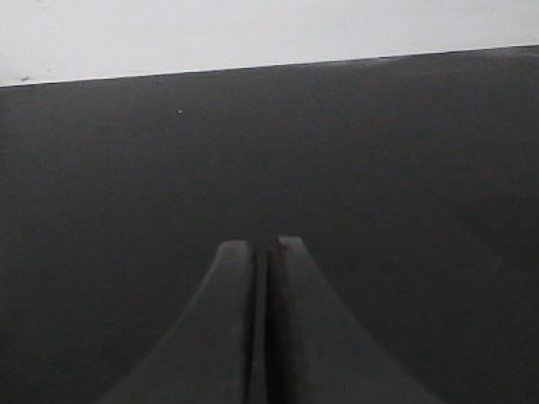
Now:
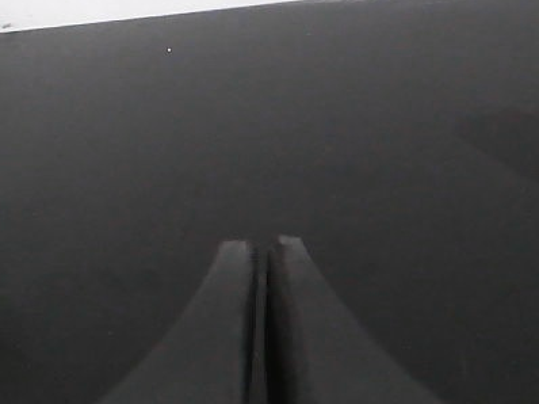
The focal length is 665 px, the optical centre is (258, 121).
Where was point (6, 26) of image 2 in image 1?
[25, 79]
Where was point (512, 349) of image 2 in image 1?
out of view
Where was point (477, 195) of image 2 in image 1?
[470, 285]
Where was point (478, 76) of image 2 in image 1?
[477, 155]
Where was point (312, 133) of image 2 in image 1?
[315, 209]
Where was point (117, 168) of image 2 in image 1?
[127, 238]
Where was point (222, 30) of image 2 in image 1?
[233, 92]
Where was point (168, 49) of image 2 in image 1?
[180, 111]
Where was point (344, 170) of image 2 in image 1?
[344, 251]
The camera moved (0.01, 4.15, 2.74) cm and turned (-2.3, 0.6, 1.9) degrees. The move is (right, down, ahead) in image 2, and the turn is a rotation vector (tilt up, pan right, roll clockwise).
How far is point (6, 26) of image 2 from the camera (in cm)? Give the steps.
Same point in image 1: (25, 79)
Lens distortion: small
Without the rotation = (25, 79) rotated by (2.3, -0.6, -1.9) degrees = (15, 60)
Parallax in y = 60 - 26 = 34 px
Pixels from centre = 60 - 121 = -61 px
Depth = (focal length × move down - pixels from centre × move ahead) / parallax = (665 × 4.15 - (-61) × 2.74) / 34 = (2759.75 - (-167.14)) / 34 = 2926.89 / 34 = 86.1 cm
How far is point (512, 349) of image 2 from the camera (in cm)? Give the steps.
Same point in image 1: out of view, so can't triangulate
Estimated depth ≈ 32.7 cm
